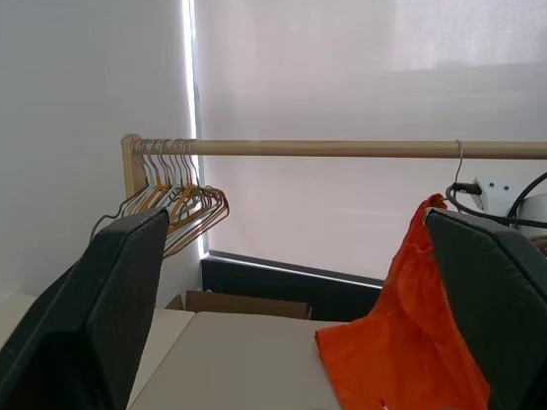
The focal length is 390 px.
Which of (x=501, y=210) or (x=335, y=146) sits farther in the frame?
(x=335, y=146)

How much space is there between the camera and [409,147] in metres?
0.630

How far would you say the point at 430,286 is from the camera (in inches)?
21.04

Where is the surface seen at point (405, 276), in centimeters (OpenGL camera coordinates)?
(19.2, -10.4, -57.6)

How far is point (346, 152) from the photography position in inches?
27.49

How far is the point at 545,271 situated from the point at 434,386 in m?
0.529

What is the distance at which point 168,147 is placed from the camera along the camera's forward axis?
829 millimetres

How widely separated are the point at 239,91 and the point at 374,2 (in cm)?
45.4

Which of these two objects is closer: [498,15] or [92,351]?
[92,351]

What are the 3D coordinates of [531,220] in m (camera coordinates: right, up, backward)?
(0.284, -0.017, -0.436)

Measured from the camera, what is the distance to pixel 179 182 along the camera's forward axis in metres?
0.854

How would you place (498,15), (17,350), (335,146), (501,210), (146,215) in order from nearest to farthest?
(17,350), (146,215), (501,210), (335,146), (498,15)

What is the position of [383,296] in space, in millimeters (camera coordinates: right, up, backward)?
(181, -150, -650)

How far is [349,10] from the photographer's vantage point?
1.065m

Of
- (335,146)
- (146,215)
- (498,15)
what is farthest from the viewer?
(498,15)

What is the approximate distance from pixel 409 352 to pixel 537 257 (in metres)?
0.569

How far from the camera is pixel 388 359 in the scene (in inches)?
23.24

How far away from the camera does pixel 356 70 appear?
1103mm

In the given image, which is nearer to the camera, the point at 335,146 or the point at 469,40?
the point at 335,146

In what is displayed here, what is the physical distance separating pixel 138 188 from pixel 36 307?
0.818 metres

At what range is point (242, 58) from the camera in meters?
1.188

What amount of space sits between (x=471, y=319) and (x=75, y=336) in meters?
0.080
